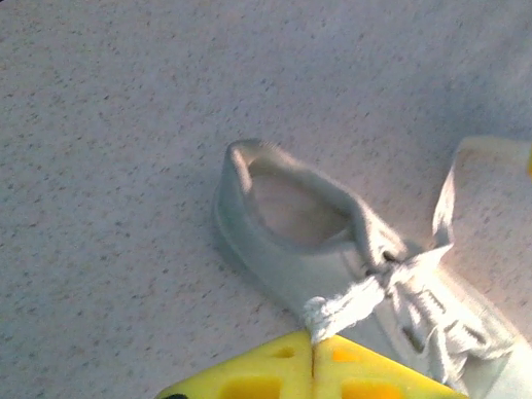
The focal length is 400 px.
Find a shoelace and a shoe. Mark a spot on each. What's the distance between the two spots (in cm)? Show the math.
Shoelace: at (442, 332), depth ≈ 20.8 cm
Shoe: at (389, 281), depth ≈ 19.9 cm
Gap in the image plane ≈ 4.1 cm
Depth gap = 20.8 - 19.9 = 0.9 cm
Distance = √(gap in the image plane² + depth gap²) = √(4.1² + 0.9²) = 4.2 cm
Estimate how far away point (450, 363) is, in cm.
20.9
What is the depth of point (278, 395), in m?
0.07
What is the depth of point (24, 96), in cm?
33.8
